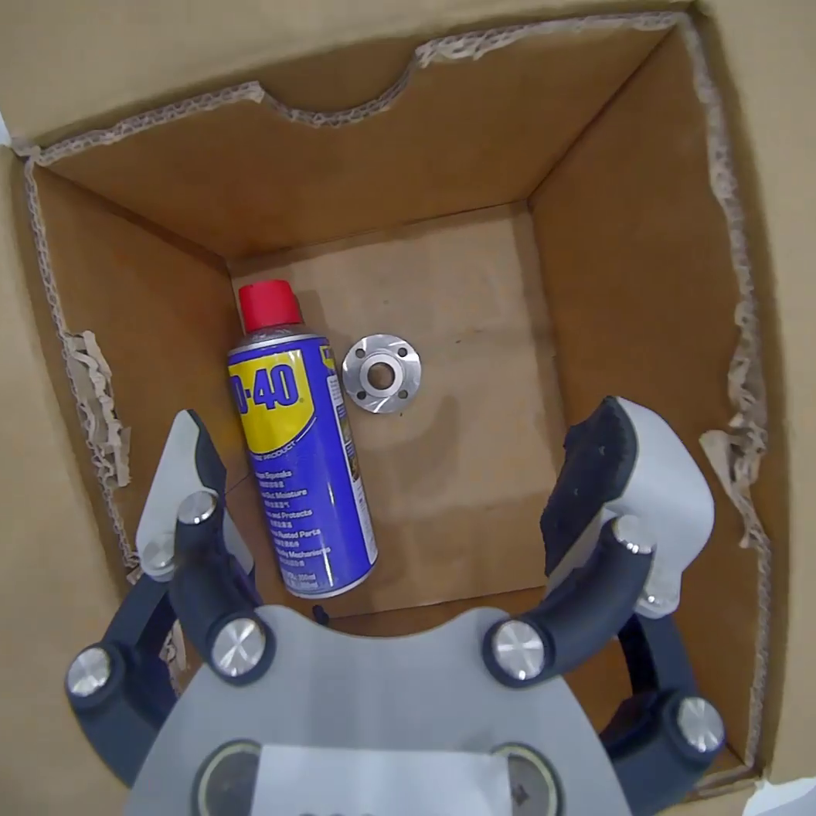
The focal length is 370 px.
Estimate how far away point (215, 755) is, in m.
0.045
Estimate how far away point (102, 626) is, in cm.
12.6
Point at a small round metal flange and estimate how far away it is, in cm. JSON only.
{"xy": [382, 373], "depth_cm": 26.2}
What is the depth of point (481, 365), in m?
0.263
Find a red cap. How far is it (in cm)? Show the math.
Pixel: (270, 305)
Opposite edges: (241, 310), (296, 299)
Size in pixels = √((296 − 241)² + (310 − 299)²) = 56 px
Physical size ≈ 3.3 cm
Distance from the camera = focal length × physical size ÷ size in pixels = 370 × 3.3 ÷ 56 = 21.8 cm
